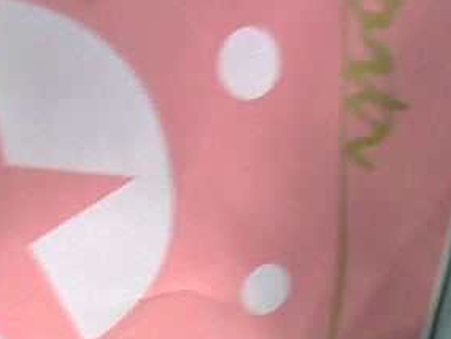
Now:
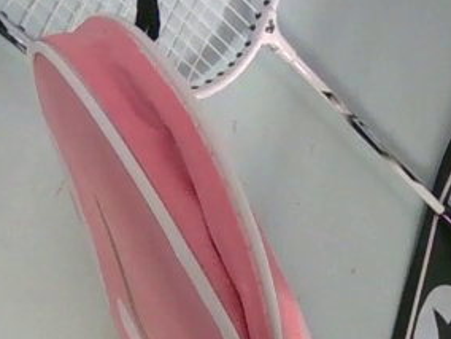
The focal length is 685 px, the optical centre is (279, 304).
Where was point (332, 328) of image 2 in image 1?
out of view
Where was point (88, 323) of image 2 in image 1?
hidden
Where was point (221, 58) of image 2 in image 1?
out of view
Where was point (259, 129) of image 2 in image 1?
out of view
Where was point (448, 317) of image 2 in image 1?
out of view
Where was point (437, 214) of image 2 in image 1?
out of view
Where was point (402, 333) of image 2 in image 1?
out of view
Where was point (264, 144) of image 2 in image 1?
out of view
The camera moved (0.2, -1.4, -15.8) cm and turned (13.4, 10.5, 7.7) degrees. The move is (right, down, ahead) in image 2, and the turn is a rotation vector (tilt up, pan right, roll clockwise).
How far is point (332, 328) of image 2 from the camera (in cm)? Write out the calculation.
Match in image 1: out of view, so can't triangulate
Depth ~ 48.0 cm
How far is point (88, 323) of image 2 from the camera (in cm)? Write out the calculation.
Match in image 1: hidden, so can't triangulate
Depth ~ 34.4 cm
